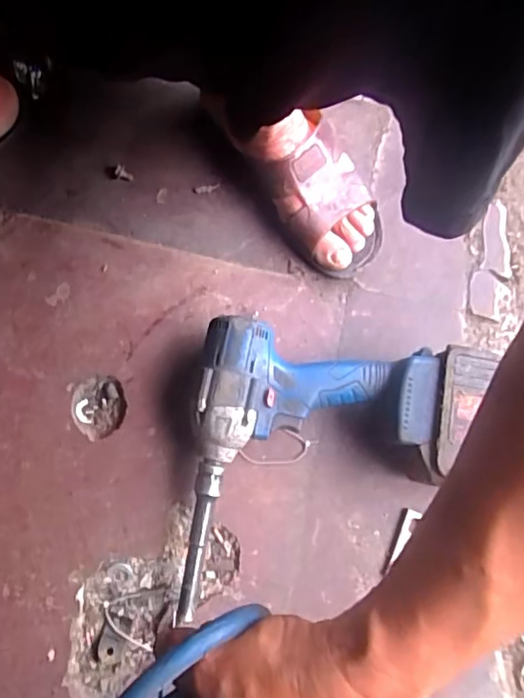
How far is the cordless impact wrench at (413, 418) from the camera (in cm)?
49.1
